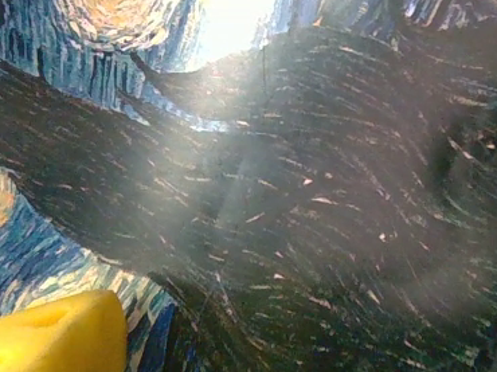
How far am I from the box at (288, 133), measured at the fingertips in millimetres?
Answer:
34
